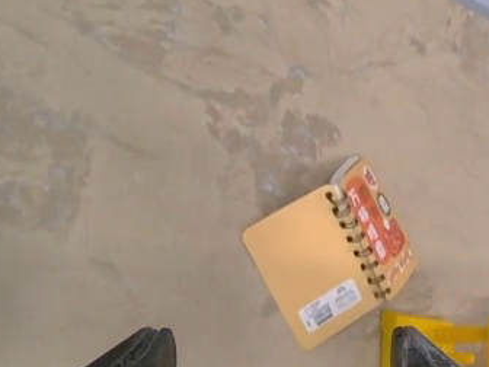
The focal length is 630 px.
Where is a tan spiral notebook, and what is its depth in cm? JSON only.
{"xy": [332, 252], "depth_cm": 47.7}
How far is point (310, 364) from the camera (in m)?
0.478
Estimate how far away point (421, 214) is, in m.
0.577
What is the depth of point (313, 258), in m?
0.473
